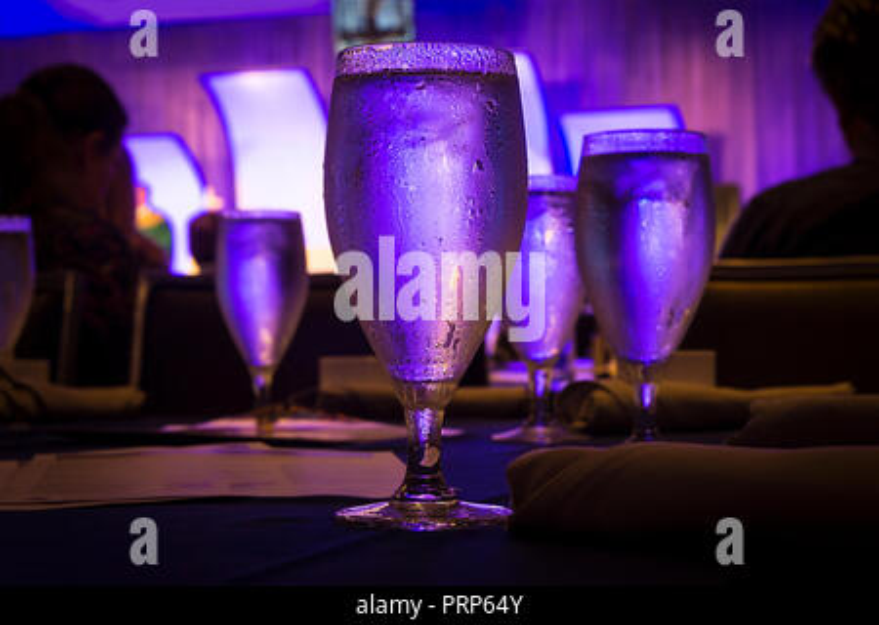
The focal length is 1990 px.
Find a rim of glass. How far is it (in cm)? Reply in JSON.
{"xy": [424, 59], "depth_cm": 78.8}
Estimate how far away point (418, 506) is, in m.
0.750
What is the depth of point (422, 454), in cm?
77.5
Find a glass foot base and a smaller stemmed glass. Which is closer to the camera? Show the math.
Glass foot base: pixel (424, 516), depth ~ 73.8 cm
Smaller stemmed glass: pixel (643, 249), depth ~ 100.4 cm
Compare the depths: 73.8 < 100.4
Closer to the camera: glass foot base
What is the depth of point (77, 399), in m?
1.434
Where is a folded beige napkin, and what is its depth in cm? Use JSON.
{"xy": [670, 403], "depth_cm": 117.9}
